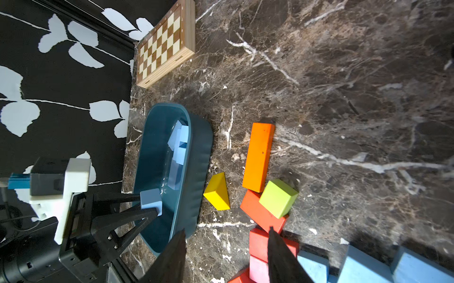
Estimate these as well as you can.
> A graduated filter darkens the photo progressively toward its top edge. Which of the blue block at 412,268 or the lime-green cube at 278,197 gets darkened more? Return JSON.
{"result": "the lime-green cube"}
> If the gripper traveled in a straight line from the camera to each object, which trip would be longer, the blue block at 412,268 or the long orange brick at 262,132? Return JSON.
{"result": "the long orange brick"}
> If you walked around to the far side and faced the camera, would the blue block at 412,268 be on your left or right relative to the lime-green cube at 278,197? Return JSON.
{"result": "left"}
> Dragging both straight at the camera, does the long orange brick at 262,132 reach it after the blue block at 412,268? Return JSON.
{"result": "yes"}
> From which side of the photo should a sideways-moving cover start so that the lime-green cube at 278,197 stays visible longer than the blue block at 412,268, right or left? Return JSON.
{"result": "right"}
